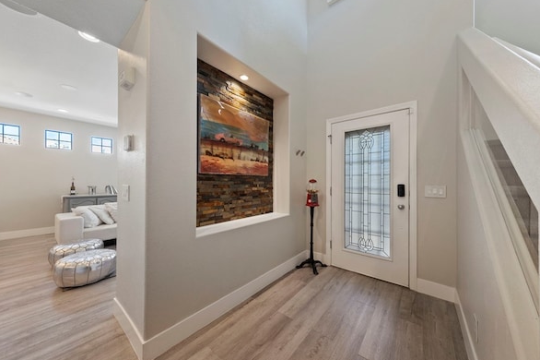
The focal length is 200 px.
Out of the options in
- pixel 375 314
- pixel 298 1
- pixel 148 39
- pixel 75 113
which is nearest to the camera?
pixel 148 39

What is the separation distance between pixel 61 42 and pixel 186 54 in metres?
2.32

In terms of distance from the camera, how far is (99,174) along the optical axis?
6.10 m

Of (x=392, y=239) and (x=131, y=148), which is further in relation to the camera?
(x=392, y=239)

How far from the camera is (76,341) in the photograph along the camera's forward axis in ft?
5.31

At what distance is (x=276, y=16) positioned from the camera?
2.70 m

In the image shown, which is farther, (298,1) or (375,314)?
(298,1)

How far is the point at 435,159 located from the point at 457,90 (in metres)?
0.73

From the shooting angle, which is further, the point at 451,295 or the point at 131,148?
the point at 451,295

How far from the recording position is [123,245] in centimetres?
176

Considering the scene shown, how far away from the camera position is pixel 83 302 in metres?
2.16

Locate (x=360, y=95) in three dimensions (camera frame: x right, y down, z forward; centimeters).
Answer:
(127, -115, 272)

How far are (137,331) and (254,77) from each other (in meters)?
2.70

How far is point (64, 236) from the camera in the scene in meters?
3.60

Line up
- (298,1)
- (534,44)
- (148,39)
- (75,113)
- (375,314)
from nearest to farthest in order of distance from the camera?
1. (148,39)
2. (375,314)
3. (534,44)
4. (298,1)
5. (75,113)

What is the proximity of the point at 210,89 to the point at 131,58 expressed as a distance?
0.73 metres

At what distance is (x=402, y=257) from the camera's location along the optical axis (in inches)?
91.1

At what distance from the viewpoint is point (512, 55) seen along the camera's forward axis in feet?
2.86

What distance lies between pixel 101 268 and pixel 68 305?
0.50 m

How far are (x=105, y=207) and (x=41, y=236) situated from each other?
6.07ft

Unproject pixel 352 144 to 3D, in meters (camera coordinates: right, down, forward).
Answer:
(1.18, -0.49, 2.78)

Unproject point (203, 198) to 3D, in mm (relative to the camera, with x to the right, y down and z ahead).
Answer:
(-708, 211, 2157)

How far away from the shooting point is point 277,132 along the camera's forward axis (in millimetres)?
2995
